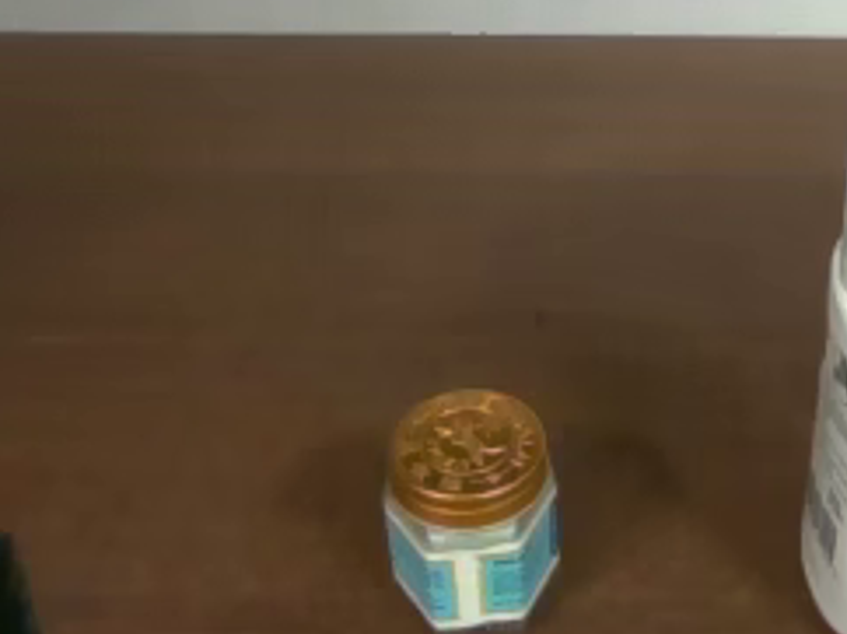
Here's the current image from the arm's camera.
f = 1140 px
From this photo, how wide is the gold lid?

38 millimeters.

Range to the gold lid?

274 millimeters.

